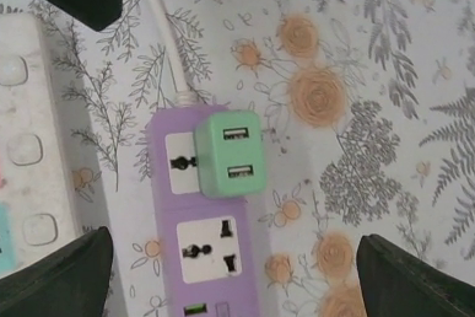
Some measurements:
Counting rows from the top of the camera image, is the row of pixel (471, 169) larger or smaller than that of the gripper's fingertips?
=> smaller
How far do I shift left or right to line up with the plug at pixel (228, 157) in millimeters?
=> 4 left
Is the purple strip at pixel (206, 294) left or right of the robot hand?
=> left
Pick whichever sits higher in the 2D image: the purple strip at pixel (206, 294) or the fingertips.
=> the fingertips
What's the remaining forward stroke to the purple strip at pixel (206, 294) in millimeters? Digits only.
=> 43
